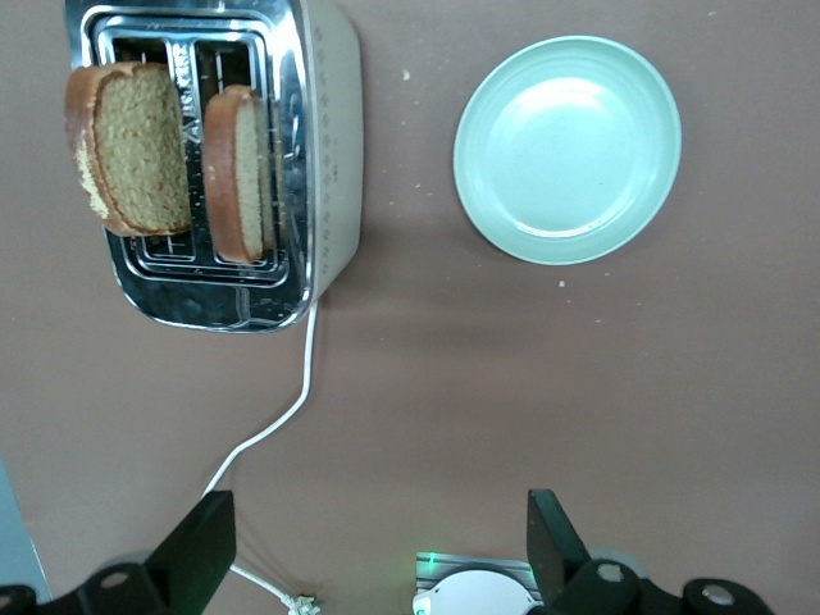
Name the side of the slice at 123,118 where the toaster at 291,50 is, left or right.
right

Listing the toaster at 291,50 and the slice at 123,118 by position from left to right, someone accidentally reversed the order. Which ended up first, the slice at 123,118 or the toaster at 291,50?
the toaster

